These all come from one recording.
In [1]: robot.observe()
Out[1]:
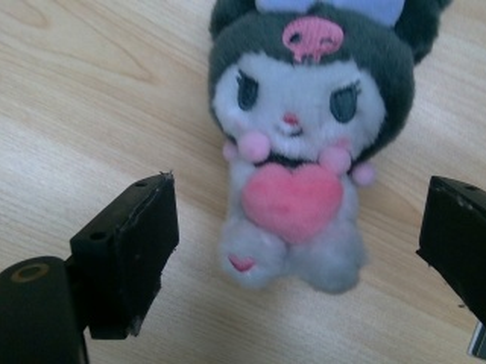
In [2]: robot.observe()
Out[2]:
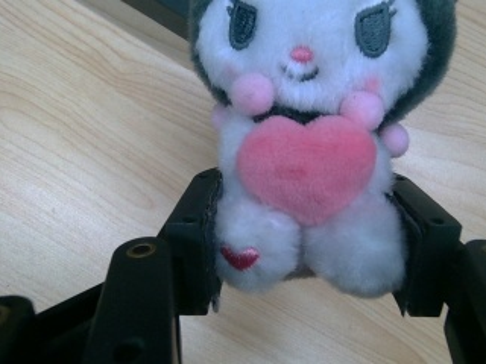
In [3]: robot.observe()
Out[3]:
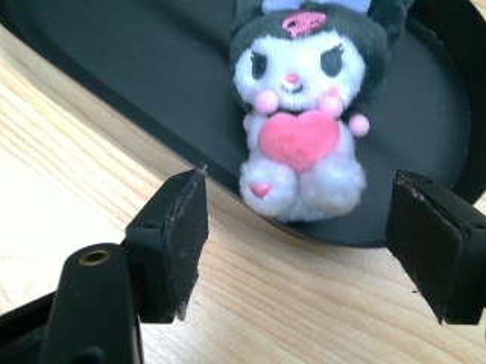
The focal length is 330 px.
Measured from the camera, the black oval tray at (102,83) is 19 cm away.
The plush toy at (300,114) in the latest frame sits 14 cm from the camera.
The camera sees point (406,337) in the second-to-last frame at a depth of 19 cm.
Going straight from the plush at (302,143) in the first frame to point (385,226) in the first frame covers 8 cm.
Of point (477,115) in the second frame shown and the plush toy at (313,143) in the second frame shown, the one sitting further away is point (477,115) in the second frame shown.
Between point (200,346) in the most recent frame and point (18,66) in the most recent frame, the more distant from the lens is point (18,66) in the most recent frame.
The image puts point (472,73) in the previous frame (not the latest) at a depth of 20 cm.
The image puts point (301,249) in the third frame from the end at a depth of 10 cm.
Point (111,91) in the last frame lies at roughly 19 cm from the camera.
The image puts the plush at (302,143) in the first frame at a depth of 10 cm.
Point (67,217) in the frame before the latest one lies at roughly 19 cm from the camera.
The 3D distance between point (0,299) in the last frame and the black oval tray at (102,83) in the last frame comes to 12 cm.
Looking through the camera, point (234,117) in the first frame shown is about 11 cm away.
